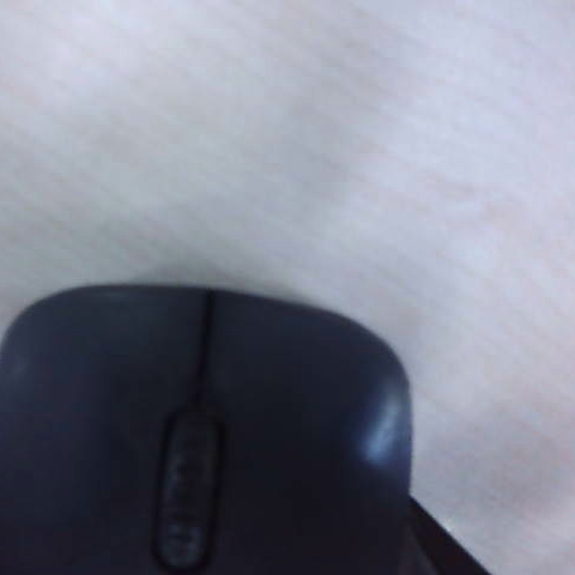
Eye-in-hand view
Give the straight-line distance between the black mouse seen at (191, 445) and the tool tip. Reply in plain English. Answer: 0.7 inches from the fingertips.
